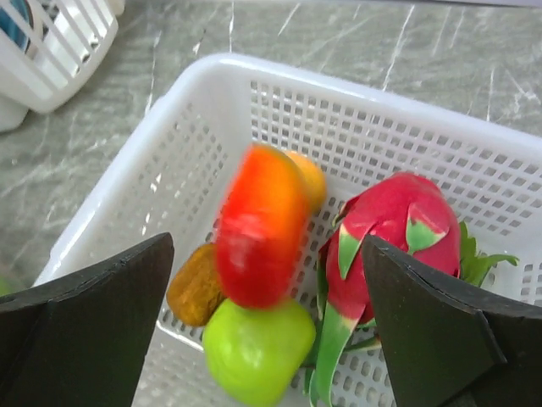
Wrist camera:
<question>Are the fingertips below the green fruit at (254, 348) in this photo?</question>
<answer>no</answer>
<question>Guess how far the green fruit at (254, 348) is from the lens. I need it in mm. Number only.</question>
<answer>206</answer>
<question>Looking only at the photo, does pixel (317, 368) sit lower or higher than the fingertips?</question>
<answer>lower</answer>
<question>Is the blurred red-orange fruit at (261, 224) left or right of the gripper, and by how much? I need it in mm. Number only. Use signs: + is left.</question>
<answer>+4</answer>
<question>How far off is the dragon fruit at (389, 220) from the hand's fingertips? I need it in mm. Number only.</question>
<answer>105</answer>
